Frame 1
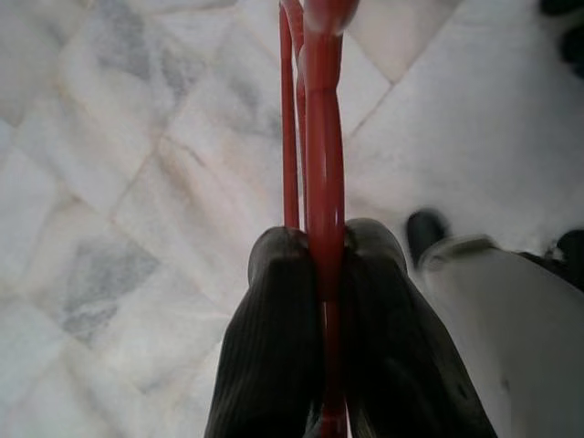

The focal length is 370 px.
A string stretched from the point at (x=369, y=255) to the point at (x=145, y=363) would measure 80.9 centimetres.
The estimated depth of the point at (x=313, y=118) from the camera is 7.6 centimetres.
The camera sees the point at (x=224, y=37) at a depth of 64.4 centimetres.
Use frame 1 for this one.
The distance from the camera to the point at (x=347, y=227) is 8.6 centimetres.
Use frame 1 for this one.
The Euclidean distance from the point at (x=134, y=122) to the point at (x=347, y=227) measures 70.8 centimetres.
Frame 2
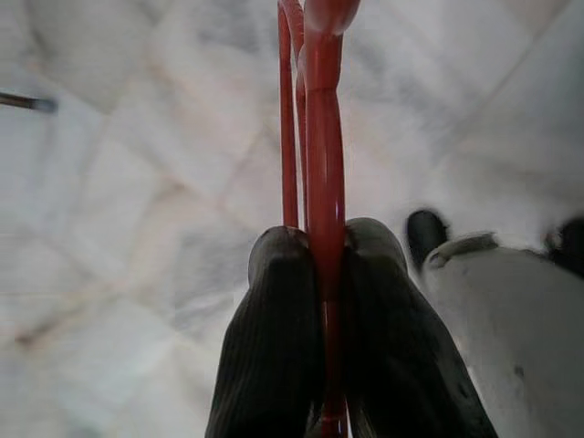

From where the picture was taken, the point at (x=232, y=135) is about 65.1 centimetres away.
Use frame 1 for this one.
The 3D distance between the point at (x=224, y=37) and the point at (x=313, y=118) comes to 65.2 centimetres.
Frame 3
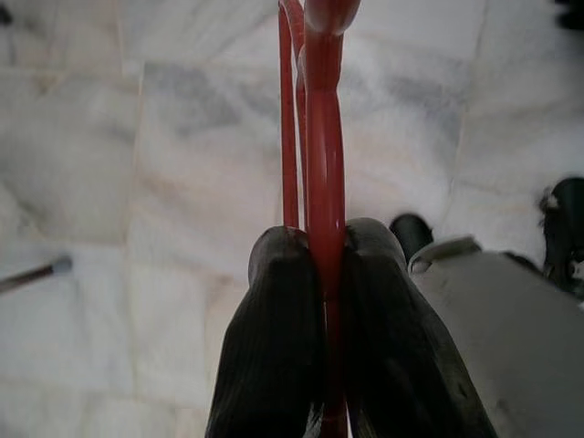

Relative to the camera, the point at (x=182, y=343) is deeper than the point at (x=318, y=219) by 60.1 centimetres.
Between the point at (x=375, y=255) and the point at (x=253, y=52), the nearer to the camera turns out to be the point at (x=375, y=255).
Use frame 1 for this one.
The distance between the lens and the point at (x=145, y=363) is 75.6 centimetres.
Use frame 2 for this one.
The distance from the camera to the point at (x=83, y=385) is 85.3 centimetres.
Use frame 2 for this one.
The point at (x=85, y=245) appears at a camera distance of 81.8 centimetres.
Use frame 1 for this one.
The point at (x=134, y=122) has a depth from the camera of 69.5 centimetres.
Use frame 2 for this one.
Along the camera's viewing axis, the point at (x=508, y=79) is 56.2 centimetres out.
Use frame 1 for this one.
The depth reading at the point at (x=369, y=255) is 7.2 centimetres.
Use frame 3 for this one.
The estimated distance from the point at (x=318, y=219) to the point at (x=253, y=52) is 61.0 centimetres.
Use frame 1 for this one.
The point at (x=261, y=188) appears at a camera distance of 65.9 centimetres.
